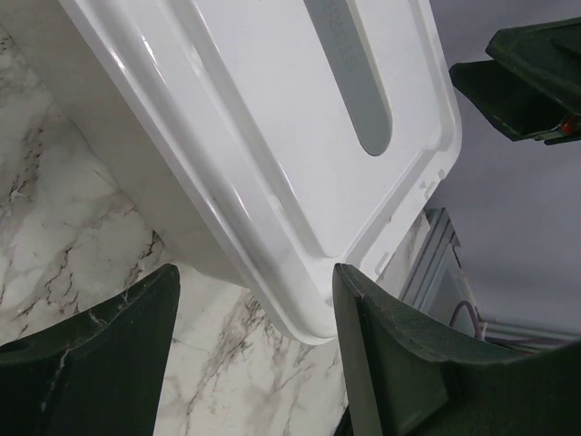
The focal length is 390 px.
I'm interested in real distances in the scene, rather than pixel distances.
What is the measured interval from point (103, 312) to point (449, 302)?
0.68m

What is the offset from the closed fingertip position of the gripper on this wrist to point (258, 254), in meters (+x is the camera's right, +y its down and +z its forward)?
(-0.001, -0.005, 0.013)

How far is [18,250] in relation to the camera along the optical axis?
0.23 metres

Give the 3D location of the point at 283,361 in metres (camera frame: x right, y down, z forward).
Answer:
(-0.007, 0.143, 0.387)

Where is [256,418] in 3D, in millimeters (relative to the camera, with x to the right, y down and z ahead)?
(-32, 186, 360)

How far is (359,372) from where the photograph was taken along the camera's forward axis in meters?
0.11

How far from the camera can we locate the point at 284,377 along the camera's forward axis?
388mm

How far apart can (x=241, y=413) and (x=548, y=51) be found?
359 millimetres

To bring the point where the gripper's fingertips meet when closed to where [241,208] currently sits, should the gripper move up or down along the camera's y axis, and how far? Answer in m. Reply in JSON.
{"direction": "up", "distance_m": 0.024}

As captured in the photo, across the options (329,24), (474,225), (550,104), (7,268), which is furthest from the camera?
(474,225)

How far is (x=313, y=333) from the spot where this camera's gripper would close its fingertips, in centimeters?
5.3

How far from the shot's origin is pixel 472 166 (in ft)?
1.87

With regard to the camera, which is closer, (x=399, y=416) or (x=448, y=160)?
(x=399, y=416)

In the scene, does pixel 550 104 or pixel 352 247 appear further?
pixel 550 104

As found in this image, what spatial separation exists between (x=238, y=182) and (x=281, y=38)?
0.07m

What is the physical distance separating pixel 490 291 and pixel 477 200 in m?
0.22

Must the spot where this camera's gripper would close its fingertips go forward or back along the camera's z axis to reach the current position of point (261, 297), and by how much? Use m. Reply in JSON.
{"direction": "forward", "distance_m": 0.023}

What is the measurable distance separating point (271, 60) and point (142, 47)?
55mm

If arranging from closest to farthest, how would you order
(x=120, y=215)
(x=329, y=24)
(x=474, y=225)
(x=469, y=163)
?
(x=329, y=24) < (x=120, y=215) < (x=469, y=163) < (x=474, y=225)

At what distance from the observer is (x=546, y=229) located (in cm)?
58.1

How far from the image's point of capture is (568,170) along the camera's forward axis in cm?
50.5

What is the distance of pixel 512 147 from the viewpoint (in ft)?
1.71

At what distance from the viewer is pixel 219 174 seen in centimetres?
14.6

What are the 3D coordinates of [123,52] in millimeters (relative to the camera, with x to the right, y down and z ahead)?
(-54, -53, 125)

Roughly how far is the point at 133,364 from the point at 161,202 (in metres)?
0.15

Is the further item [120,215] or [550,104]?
[550,104]

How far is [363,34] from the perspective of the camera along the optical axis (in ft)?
0.68
